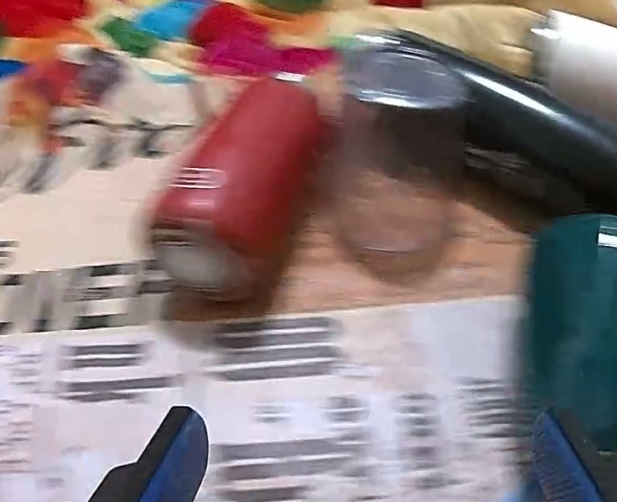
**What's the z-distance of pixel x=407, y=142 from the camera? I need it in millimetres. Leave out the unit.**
216

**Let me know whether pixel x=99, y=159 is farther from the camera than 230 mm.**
yes

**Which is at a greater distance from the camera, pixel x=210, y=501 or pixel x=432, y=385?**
pixel x=432, y=385

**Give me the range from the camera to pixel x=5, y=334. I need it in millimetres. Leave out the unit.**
235

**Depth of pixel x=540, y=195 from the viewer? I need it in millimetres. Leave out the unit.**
249

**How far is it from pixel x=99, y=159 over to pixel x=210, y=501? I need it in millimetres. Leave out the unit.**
238

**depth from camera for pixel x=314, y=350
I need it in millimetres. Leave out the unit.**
221

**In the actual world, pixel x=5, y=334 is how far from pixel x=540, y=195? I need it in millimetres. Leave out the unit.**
290

